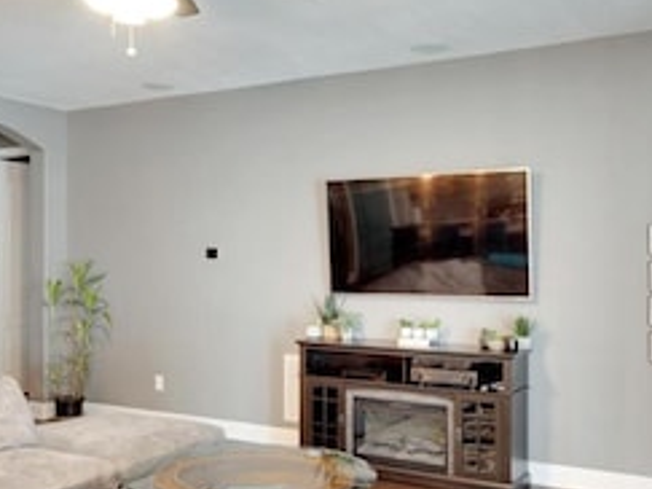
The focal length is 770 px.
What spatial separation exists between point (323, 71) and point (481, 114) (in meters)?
1.19

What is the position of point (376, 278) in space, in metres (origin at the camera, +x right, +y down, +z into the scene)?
(0.35, 0.24, 5.36)

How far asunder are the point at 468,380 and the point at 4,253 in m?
4.55

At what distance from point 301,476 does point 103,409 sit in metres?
3.84

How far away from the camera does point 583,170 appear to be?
474cm

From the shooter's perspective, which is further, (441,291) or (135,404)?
(135,404)

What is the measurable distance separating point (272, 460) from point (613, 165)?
2.76 m

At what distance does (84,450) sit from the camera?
12.1 feet

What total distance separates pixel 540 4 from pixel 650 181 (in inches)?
50.6

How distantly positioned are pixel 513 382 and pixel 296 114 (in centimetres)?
252

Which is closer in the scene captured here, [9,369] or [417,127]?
[417,127]

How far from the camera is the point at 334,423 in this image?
16.8 feet

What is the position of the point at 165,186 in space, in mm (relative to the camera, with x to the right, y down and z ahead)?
(-1328, -472, 6321)

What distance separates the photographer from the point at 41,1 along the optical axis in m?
3.97

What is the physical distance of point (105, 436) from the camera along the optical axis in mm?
3915

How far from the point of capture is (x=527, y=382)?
189 inches

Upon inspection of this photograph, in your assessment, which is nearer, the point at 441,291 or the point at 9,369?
the point at 441,291

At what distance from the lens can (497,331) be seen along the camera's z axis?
4.95 meters

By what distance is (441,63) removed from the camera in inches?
204

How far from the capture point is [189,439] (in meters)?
4.03

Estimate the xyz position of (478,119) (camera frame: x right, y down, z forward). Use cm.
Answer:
(100, -82, 506)
